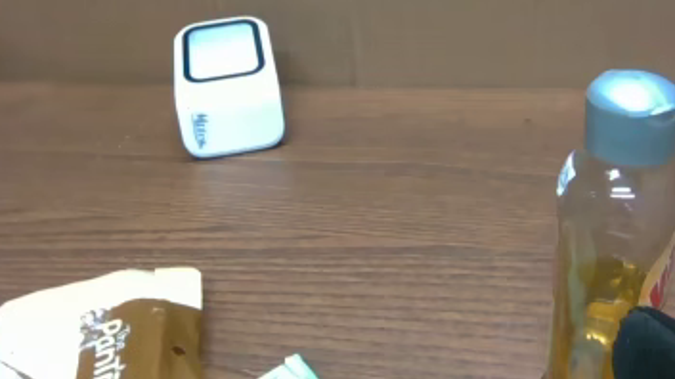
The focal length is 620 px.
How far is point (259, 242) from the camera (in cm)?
42.9
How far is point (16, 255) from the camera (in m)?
0.446
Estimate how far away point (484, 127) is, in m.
0.545
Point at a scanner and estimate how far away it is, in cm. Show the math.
Pixel: (230, 85)
Opposite edges: (175, 95), (278, 78)
Span in pixels = √((278 − 175)² + (95 − 78)²) = 104 px
True span ≈ 9.0 cm
Depth = focal length × true span ÷ span in pixels = 620 × 9.0 ÷ 104 = 53.7 cm
